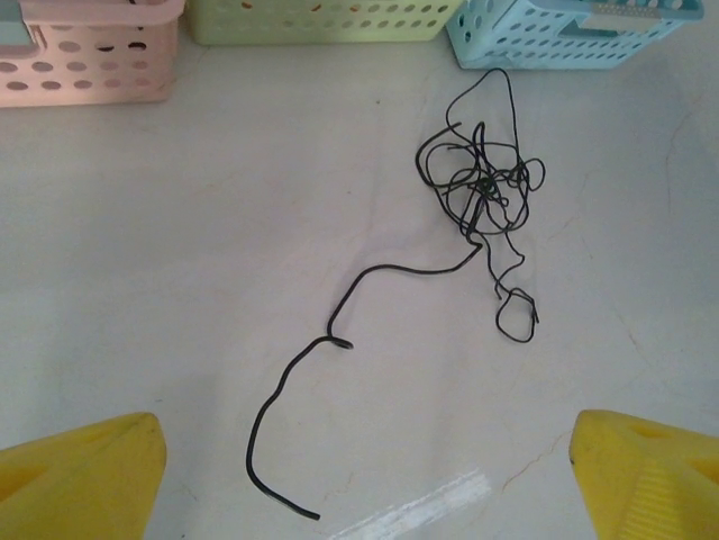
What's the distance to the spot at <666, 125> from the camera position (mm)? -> 447 millimeters
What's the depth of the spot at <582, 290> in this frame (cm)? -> 35.2 centimeters
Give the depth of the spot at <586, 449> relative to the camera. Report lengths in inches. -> 3.5 inches
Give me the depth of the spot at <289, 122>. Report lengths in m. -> 0.299 meters
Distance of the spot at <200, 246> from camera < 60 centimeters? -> Yes
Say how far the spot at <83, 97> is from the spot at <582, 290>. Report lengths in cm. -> 36.7 centimeters
